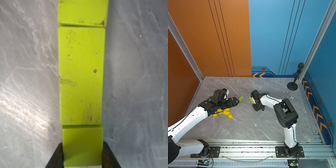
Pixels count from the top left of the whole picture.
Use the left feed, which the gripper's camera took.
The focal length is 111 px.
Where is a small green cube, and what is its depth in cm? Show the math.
Location: (82, 137)
Endpoints: (82, 125), (83, 166)
Apparent size = sqrt((83 - 82)**2 + (166 - 125)**2) = 41 px
Real size ~ 3.1 cm
Depth = focal length * real size / apparent size = 111 * 3.1 / 41 = 8.4 cm
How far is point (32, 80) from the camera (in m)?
0.09
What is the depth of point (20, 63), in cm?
8.4
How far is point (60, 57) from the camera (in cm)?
7.0
